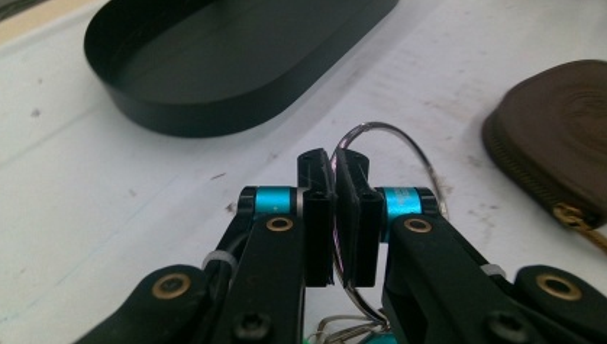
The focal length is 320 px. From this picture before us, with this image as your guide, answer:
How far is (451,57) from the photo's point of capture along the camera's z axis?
0.243m

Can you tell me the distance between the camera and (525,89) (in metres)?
0.186

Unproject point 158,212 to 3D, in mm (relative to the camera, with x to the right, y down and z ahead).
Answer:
(-78, 22, 169)

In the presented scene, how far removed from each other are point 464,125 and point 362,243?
15.8 centimetres

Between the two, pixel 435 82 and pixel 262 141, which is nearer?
pixel 262 141

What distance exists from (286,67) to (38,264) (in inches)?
7.43

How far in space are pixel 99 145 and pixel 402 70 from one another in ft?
0.697

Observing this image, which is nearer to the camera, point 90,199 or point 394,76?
point 90,199

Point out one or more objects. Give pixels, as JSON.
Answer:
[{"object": "key ring", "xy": [390, 137]}]

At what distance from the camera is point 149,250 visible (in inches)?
6.23

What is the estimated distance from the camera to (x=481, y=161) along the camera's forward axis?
0.622 feet

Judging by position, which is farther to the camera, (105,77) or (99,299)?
(105,77)

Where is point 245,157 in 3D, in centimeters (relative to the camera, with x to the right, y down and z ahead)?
(-3.5, -0.9, 19.0)

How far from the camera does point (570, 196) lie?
153 mm

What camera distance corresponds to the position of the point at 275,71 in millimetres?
231

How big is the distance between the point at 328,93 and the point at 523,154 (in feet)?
0.400

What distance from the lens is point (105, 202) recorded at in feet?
0.566

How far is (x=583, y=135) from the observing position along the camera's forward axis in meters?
0.166
